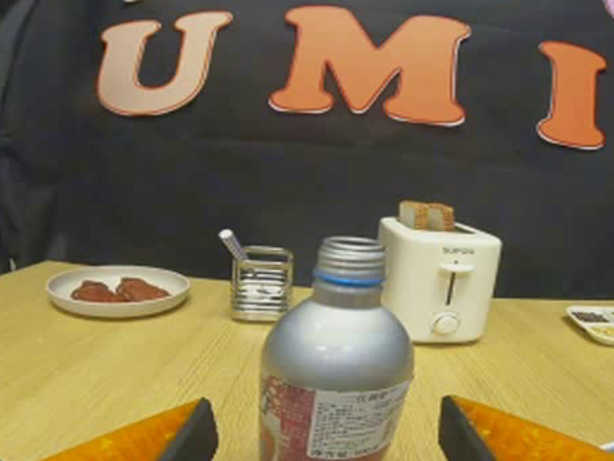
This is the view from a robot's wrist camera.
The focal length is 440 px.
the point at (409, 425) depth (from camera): 31.1 cm.
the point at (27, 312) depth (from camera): 49.2 cm.
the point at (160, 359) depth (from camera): 41.4 cm.
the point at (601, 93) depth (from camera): 67.7 cm.
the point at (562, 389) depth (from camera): 35.3 cm.
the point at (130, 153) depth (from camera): 84.7 cm.
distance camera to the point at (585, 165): 69.9 cm.
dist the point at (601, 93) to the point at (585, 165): 17.8 cm.
